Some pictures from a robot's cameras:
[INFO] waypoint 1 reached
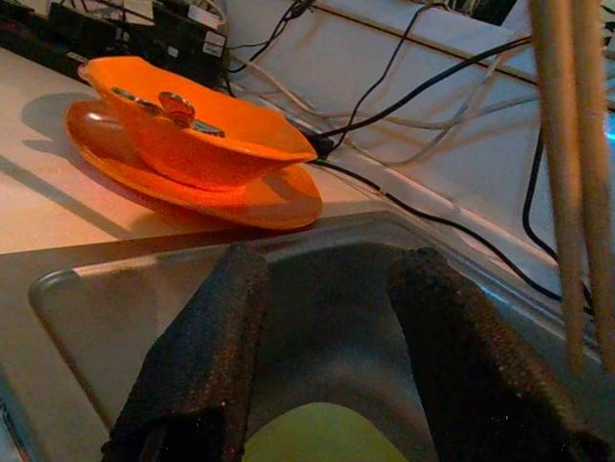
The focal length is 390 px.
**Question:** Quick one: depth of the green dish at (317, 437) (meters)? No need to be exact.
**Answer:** About 0.34m

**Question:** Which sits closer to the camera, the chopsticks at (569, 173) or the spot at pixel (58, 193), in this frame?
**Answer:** The chopsticks at (569, 173)

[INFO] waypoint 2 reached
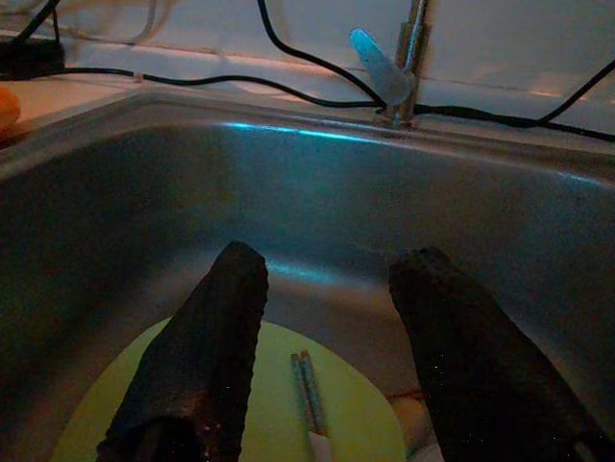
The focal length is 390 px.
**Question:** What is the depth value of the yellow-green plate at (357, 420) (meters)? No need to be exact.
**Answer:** About 0.28m

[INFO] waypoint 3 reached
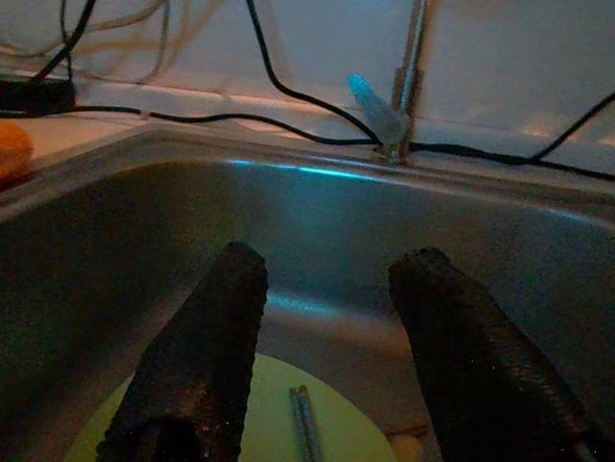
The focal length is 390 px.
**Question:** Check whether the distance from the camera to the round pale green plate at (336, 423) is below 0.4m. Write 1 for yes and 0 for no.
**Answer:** 1

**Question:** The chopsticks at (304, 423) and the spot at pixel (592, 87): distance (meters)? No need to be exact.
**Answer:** About 0.41m

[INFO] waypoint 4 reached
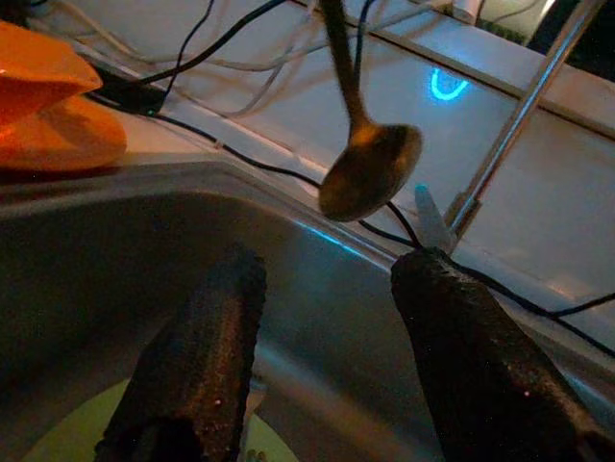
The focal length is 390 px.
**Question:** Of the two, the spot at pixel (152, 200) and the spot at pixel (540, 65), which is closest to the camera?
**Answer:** The spot at pixel (152, 200)

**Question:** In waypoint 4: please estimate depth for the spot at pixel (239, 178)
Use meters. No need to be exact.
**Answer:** About 0.42m

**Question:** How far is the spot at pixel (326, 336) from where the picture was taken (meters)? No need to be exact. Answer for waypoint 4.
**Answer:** About 0.40m

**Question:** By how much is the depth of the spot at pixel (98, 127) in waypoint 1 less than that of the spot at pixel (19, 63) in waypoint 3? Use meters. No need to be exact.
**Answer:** 0.16m

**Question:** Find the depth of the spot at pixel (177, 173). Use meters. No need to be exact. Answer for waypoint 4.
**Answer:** About 0.36m

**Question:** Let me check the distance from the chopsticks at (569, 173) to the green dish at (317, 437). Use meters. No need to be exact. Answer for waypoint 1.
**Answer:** About 0.33m

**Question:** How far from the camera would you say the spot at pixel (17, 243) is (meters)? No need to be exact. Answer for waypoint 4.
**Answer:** About 0.21m

